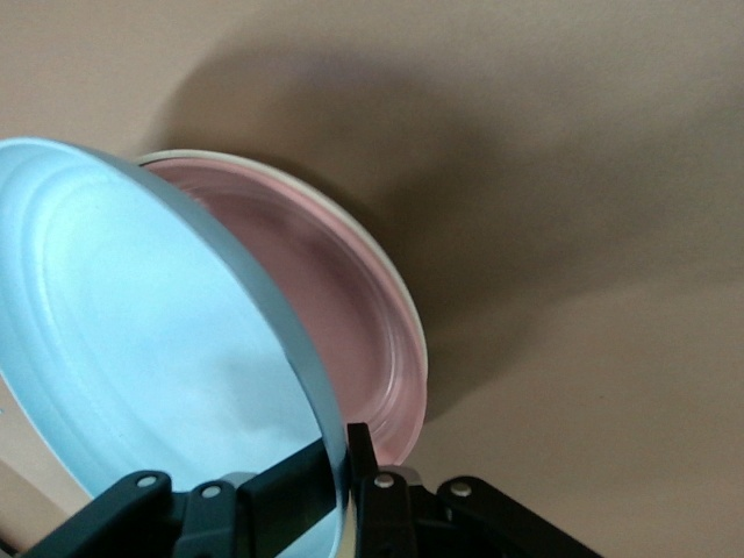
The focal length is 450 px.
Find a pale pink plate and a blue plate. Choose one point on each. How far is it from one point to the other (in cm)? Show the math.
Pale pink plate: pixel (349, 302), depth ≈ 22.2 cm
Blue plate: pixel (140, 337), depth ≈ 19.6 cm
Offset across the image ≈ 9.2 cm
Depth offset = 22.2 - 19.6 = 2.6 cm
Distance = √(offset across the image² + depth offset²) = √(9.2² + 2.6²) = 9.6 cm
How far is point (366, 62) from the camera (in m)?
0.174
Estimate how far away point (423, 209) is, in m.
0.199
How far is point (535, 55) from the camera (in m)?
0.157
